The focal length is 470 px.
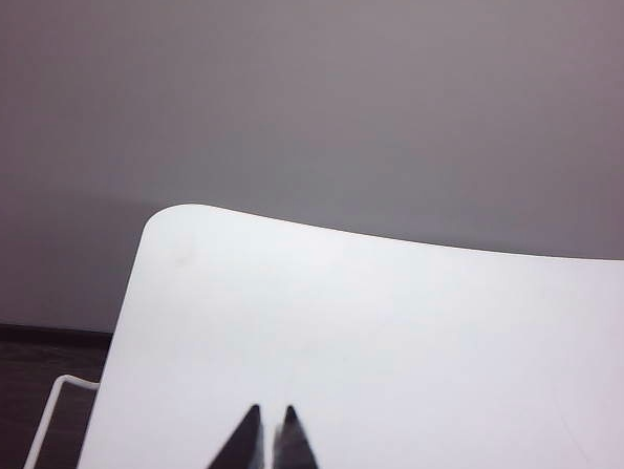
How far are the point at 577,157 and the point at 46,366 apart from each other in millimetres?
1060

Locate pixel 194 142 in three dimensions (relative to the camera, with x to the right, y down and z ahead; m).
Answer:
(-0.174, -0.137, 0.708)

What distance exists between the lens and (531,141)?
724 mm

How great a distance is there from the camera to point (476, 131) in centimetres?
71.0

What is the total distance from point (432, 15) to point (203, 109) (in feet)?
1.083

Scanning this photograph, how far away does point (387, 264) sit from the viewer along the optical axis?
46.1cm

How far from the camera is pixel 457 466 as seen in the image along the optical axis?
1.022 ft

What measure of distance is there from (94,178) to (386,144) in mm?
454

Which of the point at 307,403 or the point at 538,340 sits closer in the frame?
the point at 307,403

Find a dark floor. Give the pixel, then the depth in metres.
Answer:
(16, 388), 0.938 metres

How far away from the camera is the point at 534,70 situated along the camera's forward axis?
2.151ft

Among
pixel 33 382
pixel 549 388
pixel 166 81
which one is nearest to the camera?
pixel 549 388

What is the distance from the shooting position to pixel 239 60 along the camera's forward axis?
633 millimetres

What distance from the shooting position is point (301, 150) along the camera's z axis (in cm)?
72.0

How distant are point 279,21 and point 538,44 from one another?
34.4cm

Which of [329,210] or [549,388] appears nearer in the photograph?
[549,388]

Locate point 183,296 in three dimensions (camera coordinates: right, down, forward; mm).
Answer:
(-102, 49, 380)

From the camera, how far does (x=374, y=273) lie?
1.473ft
